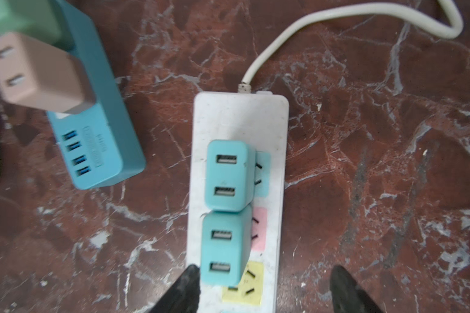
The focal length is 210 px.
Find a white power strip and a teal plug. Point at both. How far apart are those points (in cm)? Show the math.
White power strip: at (240, 115), depth: about 16.8 cm
Teal plug: at (223, 247), depth: about 12.4 cm
Gap across the image: about 8.3 cm
Depth gap = 16.8 - 12.4 = 4.4 cm
Distance = sqrt(gap across the image^2 + depth gap^2) = sqrt(8.3^2 + 4.4^2) = 9.4 cm
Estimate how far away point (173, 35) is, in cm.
20.3
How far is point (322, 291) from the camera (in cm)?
19.6
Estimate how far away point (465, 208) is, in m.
0.185
